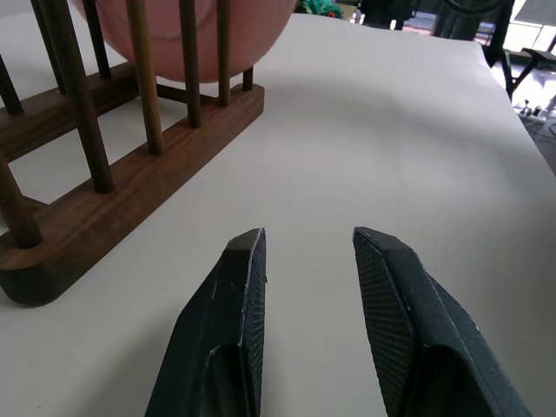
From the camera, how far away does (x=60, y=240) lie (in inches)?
5.22

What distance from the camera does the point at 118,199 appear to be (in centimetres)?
15.6

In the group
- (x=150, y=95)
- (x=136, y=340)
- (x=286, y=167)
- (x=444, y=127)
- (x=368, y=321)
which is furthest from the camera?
(x=444, y=127)

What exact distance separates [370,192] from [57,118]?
0.203 metres

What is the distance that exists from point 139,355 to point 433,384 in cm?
9.6

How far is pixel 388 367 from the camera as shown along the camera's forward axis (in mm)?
70

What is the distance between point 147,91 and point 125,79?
0.406ft

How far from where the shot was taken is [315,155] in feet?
0.766

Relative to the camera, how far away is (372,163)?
0.231 metres

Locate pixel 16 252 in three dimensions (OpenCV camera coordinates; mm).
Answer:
(-97, 16, 126)

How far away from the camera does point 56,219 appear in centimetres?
14.1

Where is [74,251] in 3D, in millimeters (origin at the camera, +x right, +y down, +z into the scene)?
(-81, 17, 135)

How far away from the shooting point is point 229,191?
7.65 inches

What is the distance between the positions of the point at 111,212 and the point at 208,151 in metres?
0.080

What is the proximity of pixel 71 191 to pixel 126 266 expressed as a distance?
45 mm

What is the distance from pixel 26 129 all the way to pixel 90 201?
0.095 m

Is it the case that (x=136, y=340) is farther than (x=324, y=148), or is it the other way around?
(x=324, y=148)

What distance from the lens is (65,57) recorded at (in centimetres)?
12.4

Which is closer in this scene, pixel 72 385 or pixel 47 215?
pixel 72 385

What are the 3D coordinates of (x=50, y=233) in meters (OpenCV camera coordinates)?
(-0.090, 0.010, 0.135)

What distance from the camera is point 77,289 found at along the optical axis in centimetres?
13.4

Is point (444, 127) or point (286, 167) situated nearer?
point (286, 167)

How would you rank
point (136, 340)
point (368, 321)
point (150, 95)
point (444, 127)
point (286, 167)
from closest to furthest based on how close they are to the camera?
point (368, 321), point (136, 340), point (150, 95), point (286, 167), point (444, 127)
